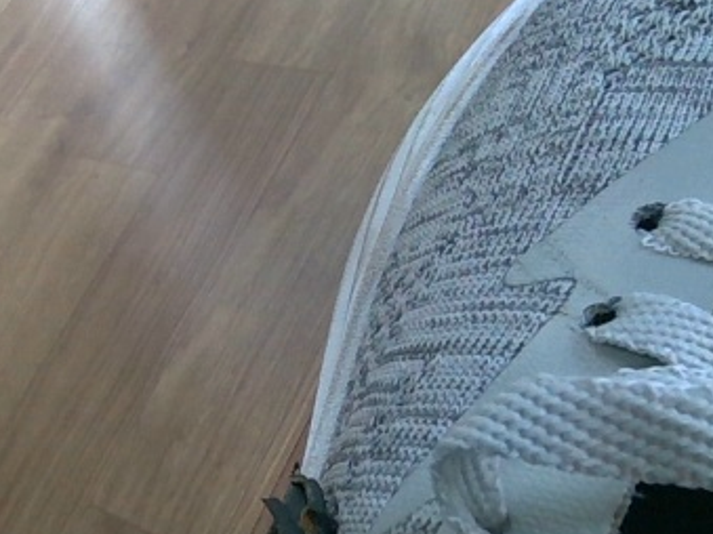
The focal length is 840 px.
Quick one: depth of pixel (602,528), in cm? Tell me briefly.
The camera sees pixel (602,528) at a depth of 6.8 centimetres.
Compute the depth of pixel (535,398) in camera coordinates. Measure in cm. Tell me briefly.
The distance between the lens and pixel (535,398) is 7.5 centimetres.
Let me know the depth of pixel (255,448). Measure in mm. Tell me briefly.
From where the picture was taken, pixel (255,448) is about 599 millimetres away.
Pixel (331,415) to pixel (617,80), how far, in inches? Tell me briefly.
The direct distance between pixel (331,415) and pixel (617,80) works out to 2.3 inches.
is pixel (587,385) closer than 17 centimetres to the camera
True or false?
true
